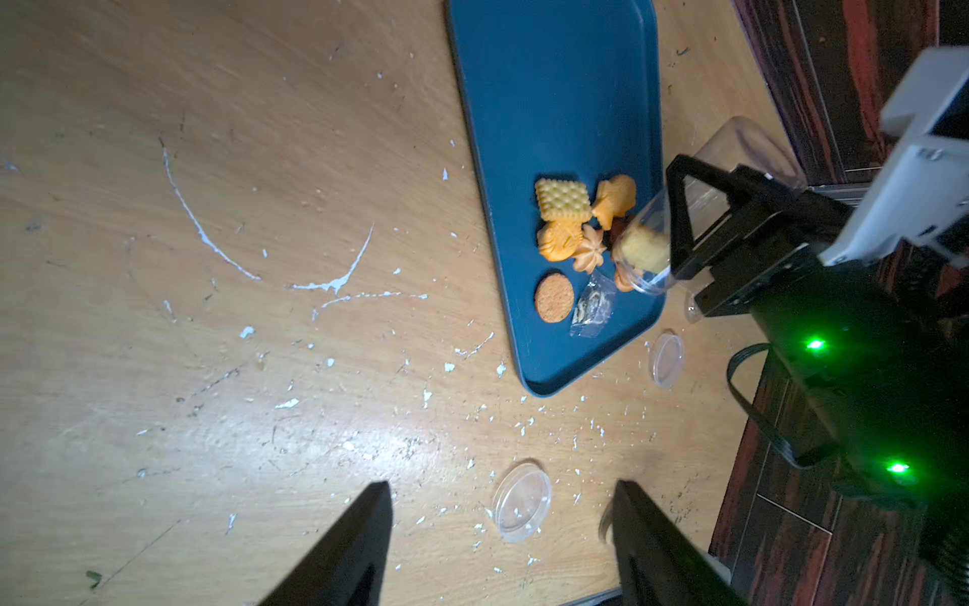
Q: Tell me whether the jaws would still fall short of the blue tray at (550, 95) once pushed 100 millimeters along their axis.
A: Yep
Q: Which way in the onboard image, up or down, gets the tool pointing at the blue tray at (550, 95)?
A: up
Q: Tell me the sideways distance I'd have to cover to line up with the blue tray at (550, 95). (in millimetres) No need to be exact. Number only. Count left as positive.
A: -44
